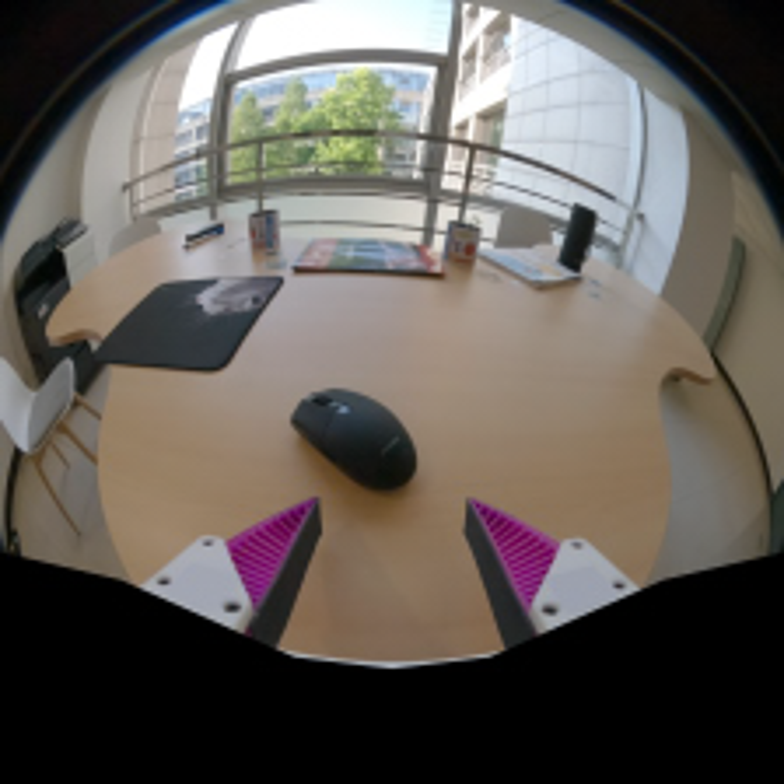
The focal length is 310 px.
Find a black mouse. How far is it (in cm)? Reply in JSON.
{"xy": [355, 432], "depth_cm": 21.6}
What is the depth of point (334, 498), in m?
0.214
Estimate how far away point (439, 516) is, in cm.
21.1
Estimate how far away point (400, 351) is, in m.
0.350
